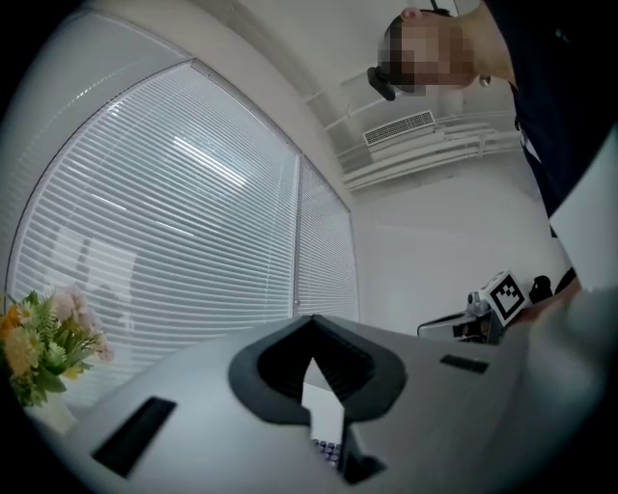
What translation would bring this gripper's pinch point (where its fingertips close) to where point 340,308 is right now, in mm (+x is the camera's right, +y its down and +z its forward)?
(248, 472, 1078)

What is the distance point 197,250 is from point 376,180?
2205 millimetres

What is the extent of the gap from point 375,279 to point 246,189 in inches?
71.89

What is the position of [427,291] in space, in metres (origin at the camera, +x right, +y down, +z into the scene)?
(1.436, 0.549, 1.474)

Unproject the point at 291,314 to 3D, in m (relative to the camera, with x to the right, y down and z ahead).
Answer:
(-0.099, 0.339, 0.699)

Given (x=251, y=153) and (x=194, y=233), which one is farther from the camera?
(x=251, y=153)

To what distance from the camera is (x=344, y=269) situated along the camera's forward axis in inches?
55.18

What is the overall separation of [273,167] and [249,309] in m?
0.768

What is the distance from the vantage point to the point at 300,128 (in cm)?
115.3

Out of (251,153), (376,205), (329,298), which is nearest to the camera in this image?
(251,153)

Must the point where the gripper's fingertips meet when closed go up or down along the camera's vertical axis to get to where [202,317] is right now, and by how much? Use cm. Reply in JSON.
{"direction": "down", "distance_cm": 17.0}

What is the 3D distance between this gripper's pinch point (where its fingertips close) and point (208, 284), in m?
0.465

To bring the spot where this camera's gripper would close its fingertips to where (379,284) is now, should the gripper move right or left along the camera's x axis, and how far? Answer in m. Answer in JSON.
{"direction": "right", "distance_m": 0.896}

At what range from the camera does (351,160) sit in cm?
204.9

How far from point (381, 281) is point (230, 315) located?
182.7 cm

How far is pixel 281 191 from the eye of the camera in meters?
0.813

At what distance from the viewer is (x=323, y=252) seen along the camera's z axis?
110.1 centimetres

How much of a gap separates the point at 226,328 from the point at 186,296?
0.175 metres

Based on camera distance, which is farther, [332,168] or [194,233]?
[332,168]

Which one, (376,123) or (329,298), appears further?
(376,123)

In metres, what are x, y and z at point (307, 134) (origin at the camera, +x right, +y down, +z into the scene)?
(-0.031, -1.139, 1.252)

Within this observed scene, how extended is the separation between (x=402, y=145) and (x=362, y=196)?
1019 millimetres

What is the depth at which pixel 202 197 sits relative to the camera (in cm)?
43.6

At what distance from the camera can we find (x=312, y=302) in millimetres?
868

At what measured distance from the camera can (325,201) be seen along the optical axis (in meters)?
1.322

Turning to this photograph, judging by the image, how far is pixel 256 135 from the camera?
698 mm

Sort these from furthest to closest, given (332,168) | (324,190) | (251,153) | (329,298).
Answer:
(332,168), (324,190), (329,298), (251,153)
